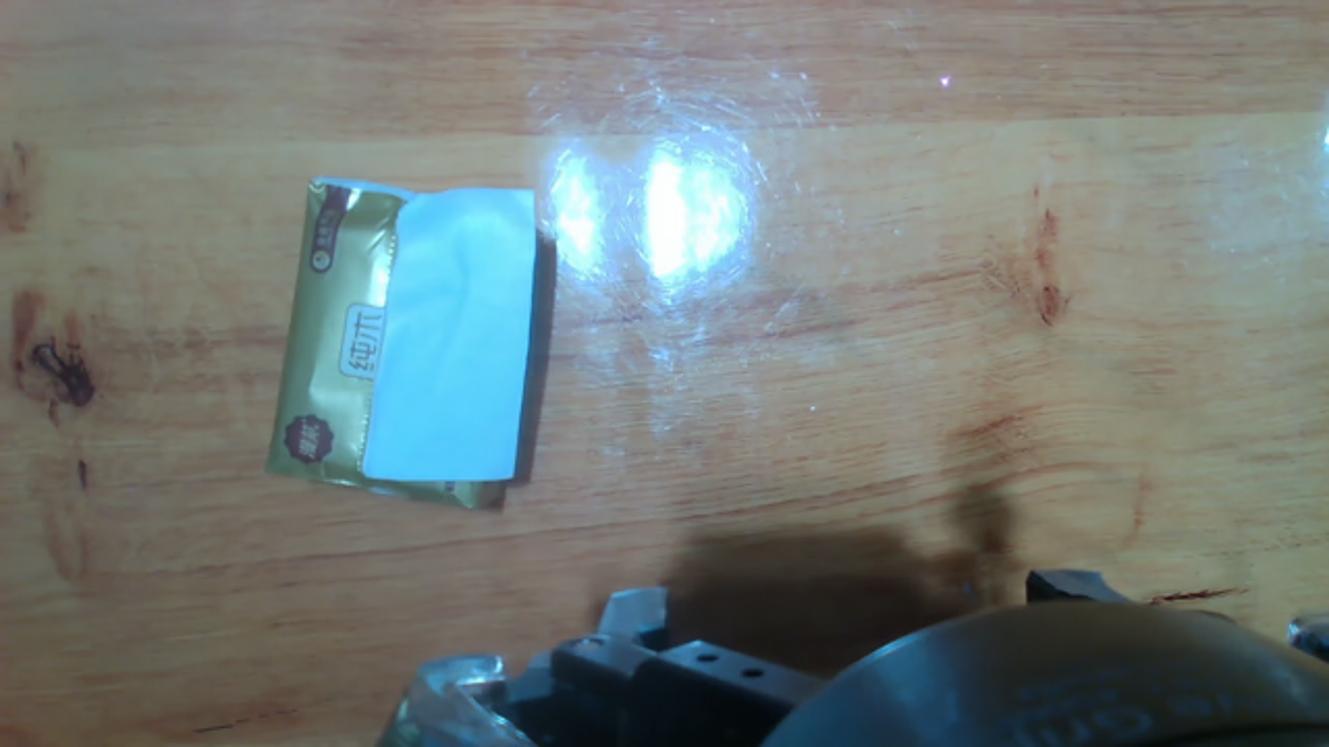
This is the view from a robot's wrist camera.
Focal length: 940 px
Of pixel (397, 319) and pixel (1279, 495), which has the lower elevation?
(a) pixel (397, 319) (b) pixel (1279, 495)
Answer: b
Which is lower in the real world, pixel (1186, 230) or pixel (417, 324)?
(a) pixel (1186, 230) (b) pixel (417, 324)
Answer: a
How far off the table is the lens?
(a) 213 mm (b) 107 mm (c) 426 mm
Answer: c
